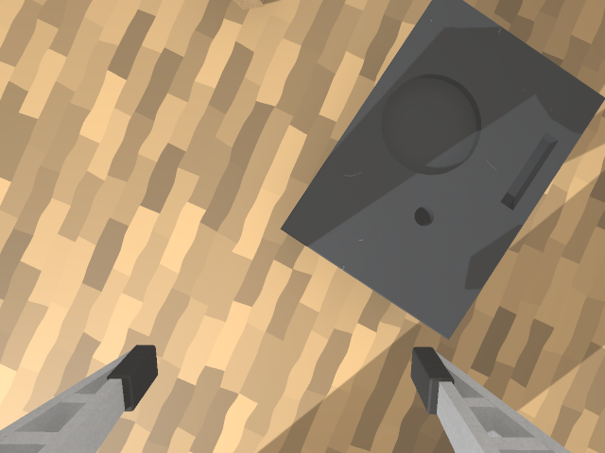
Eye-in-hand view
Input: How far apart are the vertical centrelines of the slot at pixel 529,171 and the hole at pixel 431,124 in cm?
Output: 4.3 cm
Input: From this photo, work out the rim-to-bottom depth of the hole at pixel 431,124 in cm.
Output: 0.4 cm
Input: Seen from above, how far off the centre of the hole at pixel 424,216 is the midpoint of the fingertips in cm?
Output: 7.1 cm
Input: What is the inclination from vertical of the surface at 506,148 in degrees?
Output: 90 deg
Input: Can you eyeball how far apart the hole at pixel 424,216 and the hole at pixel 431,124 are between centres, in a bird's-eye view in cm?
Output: 3.6 cm
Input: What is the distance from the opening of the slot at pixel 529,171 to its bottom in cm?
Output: 0.5 cm
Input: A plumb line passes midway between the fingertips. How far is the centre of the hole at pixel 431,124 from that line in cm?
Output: 10.0 cm
